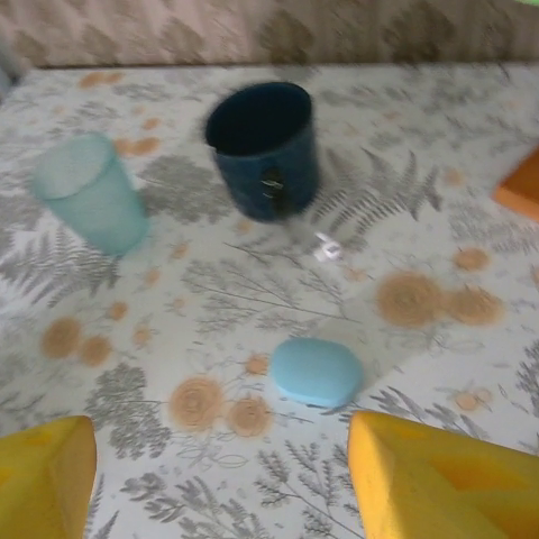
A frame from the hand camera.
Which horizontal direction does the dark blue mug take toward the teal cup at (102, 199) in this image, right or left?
left
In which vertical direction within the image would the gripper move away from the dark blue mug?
down
